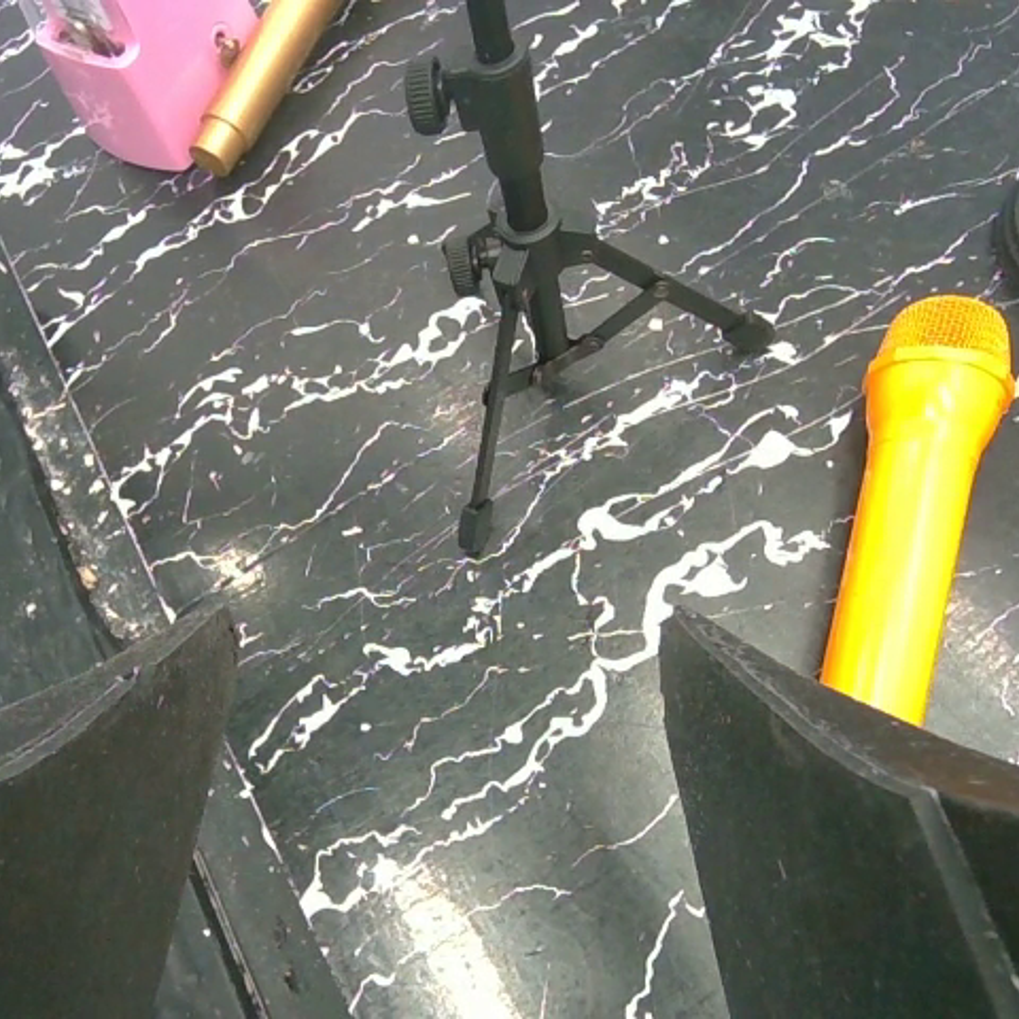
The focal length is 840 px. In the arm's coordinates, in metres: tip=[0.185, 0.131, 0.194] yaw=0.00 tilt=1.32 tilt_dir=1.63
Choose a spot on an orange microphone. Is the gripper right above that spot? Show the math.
Orange microphone: pixel (939, 381)
Spot straight below the gripper: (548, 781)
Offset right in the picture ≈ 0.149 m
Offset up in the picture ≈ 0.124 m
Picture right, in the arm's axes = (cos(yaw), sin(yaw)) = (cos(0.00), sin(0.00)) = (1.000, 0.000)
Picture up, in the arm's axes = (-sin(yaw), cos(yaw)) = (0.000, 1.000)
Move = offset right × picture right + offset up × picture up = 0.149 × (1.000, 0.000) + 0.124 × (0.000, 1.000) = (0.149, 0.124) m
Target = tip + move = (0.185, 0.131) + (0.149, 0.124) = (0.334, 0.255) m
Length of the move = √(0.149² + 0.124²) = 0.194 m
Lined up (within 0.02 m)? 0.194 ≥ 0.02, so no
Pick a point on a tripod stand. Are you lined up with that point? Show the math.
Tripod stand: pixel (527, 243)
Spot straight below the gripper: (548, 781)
Offset right in the picture ≈ 0.012 m (as if seen from straight overhead; perspective puts the point's pixel left of the landing spot)
Offset up in the picture ≈ 0.162 m
Picture right, in the arm's axes = (cos(yaw), sin(yaw)) = (cos(0.00), sin(0.00)) = (1.000, 0.000)
Picture up, in the arm's axes = (-sin(yaw), cos(yaw)) = (0.000, 1.000)
Move = offset right × picture right + offset up × picture up = 0.012 × (1.000, 0.000) + 0.162 × (0.000, 1.000) = (0.012, 0.162) m
Target = tip + move = (0.185, 0.131) + (0.012, 0.162) = (0.197, 0.293) m
Length of the move = √(0.012² + 0.162²) = 0.162 m
Lined up (within 0.02 m)? 0.162 ≥ 0.02, so no
